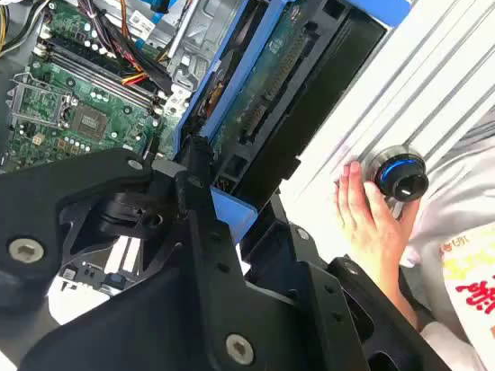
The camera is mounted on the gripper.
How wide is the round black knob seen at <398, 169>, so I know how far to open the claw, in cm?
I'd estimate 6.7 centimetres.
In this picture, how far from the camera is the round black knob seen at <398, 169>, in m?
I'd say 0.466 metres.
